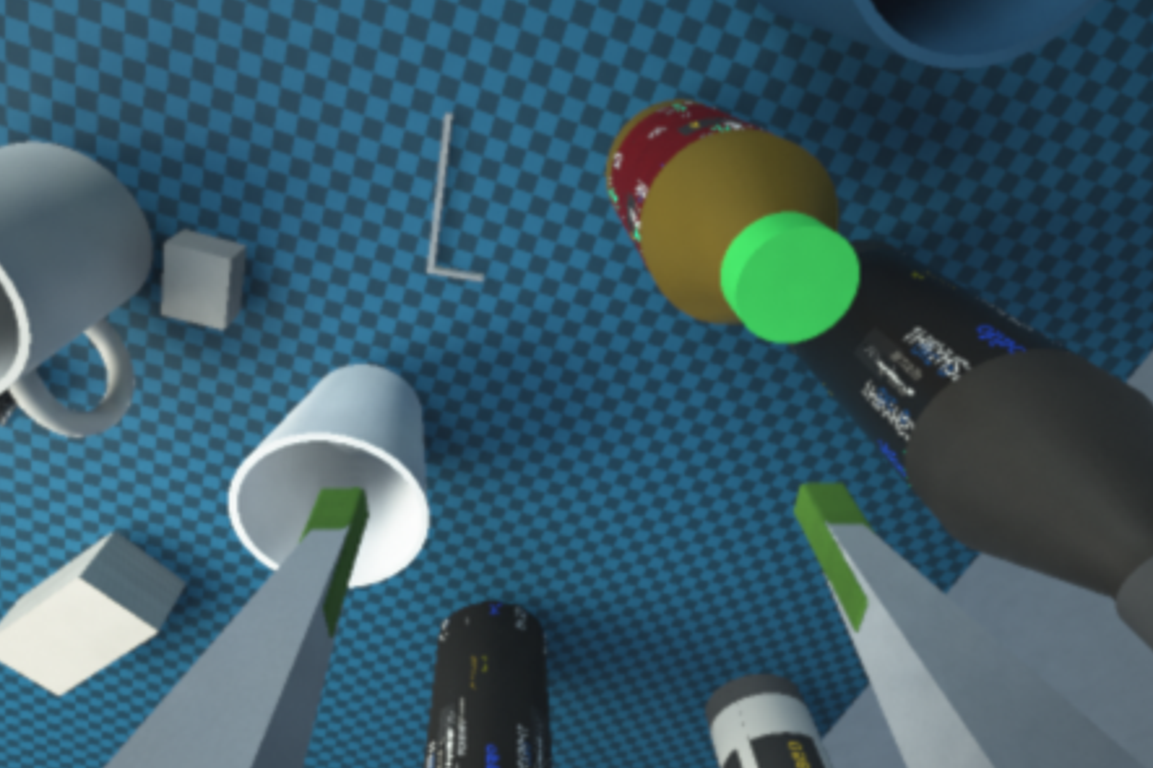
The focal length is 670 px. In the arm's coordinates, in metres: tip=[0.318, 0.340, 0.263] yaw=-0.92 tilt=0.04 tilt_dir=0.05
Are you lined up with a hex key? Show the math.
Hex key: at (438, 209)
Spot straight below the gripper: (541, 228)
Gap right in the picture ~ -0.045 m
Gap up in the picture ~ 0.009 m
Picture right, in the arm's axes = (cos(yaw), sin(yaw)) = (cos(-0.92), sin(-0.92)) = (0.606, -0.796)
Picture up, in the arm's axes = (-sin(yaw), cos(yaw)) = (0.796, 0.606)
Move = gap right * picture right + gap up * picture up = -0.045 * (0.606, -0.796) + 0.009 * (0.796, 0.606) = (-0.020, 0.041) m
Target = tip + move = (0.318, 0.340) + (-0.020, 0.041) = (0.298, 0.381) m
Length of the move = sqrt((-0.020)**2 + 0.041**2) = 0.046 m
Lined up (within 0.02 m)? 0.046 >= 0.02, so no
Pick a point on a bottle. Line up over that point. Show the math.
Bottle: at (732, 219)
Spot straight below the gripper: (541, 228)
Gap right in the picture ~ 0.045 m
Gap up in the picture ~ 0.035 m
Picture right, in the arm's axes = (cos(yaw), sin(yaw)) = (cos(-0.92), sin(-0.92)) = (0.606, -0.796)
Picture up, in the arm's axes = (-sin(yaw), cos(yaw)) = (0.796, 0.606)
Move = gap right * picture right + gap up * picture up = 0.045 * (0.606, -0.796) + 0.035 * (0.796, 0.606) = (0.055, -0.015) m
Target = tip + move = (0.318, 0.340) + (0.055, -0.015) = (0.373, 0.325) m
Length of the move = sqrt(0.055**2 + (-0.015)**2) = 0.057 m
Lined up before moving (within 0.02 m)? 0.057 >= 0.02, so no
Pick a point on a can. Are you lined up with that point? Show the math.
Can: at (488, 748)
Spot straight below the gripper: (541, 228)
Gap right in the picture ~ -0.028 m
Gap up in the picture ~ -0.225 m
Picture right, in the arm's axes = (cos(yaw), sin(yaw)) = (cos(-0.92), sin(-0.92)) = (0.606, -0.796)
Picture up, in the arm's axes = (-sin(yaw), cos(yaw)) = (0.796, 0.606)
Move = gap right * picture right + gap up * picture up = -0.028 * (0.606, -0.796) + (-0.225) * (0.796, 0.606) = (-0.196, -0.114) m
Target = tip + move = (0.318, 0.340) + (-0.196, -0.114) = (0.122, 0.226) m
Length of the move = sqrt((-0.196)**2 + (-0.114)**2) = 0.227 m
Lined up (within 0.02 m)? 0.227 >= 0.02, so no
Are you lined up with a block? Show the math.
Block: at (201, 279)
Spot straight below the gripper: (541, 228)
Gap right in the picture ~ -0.144 m
Gap up in the picture ~ -0.016 m
Picture right, in the arm's axes = (cos(yaw), sin(yaw)) = (cos(-0.92), sin(-0.92)) = (0.606, -0.796)
Picture up, in the arm's axes = (-sin(yaw), cos(yaw)) = (0.796, 0.606)
Move = gap right * picture right + gap up * picture up = -0.144 * (0.606, -0.796) + (-0.016) * (0.796, 0.606) = (-0.100, 0.105) m
Target = tip + move = (0.318, 0.340) + (-0.100, 0.105) = (0.218, 0.445) m
Length of the move = sqrt((-0.100)**2 + 0.105**2) = 0.145 m
Lined up (within 0.02 m)? 0.145 >= 0.02, so no
